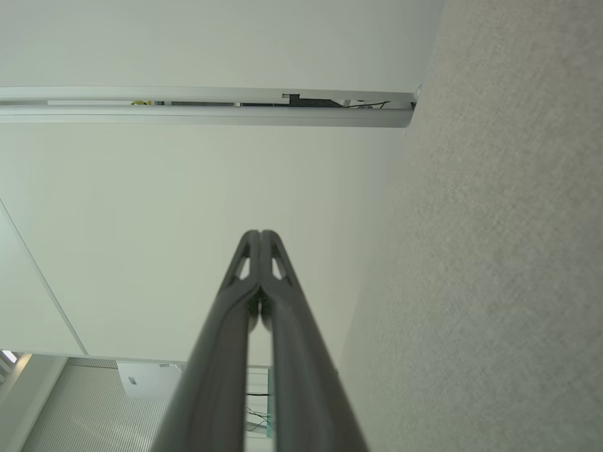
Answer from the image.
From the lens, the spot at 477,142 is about 0.231 meters away.
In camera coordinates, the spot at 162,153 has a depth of 0.688 meters.
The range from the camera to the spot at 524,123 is 0.187 meters.
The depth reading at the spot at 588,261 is 0.148 meters.
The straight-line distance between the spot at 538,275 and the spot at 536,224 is 0.027 meters.
